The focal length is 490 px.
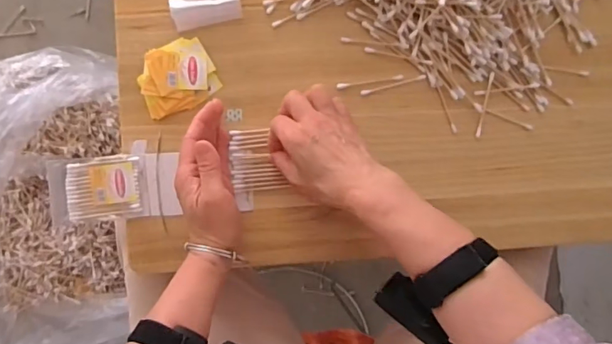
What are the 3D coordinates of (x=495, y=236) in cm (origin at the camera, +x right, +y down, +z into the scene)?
(19.0, 6.5, 49.4)

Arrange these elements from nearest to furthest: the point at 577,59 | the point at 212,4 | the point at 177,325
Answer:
the point at 177,325, the point at 212,4, the point at 577,59

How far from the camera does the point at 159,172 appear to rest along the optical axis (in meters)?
0.471

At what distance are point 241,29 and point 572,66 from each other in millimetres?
339

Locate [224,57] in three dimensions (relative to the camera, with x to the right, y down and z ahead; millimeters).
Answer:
(-80, -112, 472)

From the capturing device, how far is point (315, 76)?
0.485 meters

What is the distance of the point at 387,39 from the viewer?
49.2cm

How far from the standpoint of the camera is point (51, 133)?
788mm

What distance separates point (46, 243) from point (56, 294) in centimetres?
8.5

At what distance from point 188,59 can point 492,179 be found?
1.064 ft

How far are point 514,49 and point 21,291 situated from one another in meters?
0.834

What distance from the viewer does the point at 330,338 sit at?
56.2 cm

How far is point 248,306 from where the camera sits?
19.97 inches

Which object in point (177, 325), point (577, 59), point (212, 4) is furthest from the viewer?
point (577, 59)

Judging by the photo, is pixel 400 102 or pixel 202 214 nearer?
pixel 202 214

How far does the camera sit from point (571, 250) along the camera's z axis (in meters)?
0.860

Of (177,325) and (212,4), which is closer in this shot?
(177,325)

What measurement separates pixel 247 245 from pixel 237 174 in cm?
7.1

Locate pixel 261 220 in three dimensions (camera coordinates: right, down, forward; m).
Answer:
(-0.044, 0.048, 0.482)

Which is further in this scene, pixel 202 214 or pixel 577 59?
pixel 577 59

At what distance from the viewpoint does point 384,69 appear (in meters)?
0.492

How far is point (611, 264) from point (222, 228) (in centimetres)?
66.3

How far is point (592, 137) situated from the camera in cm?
49.3
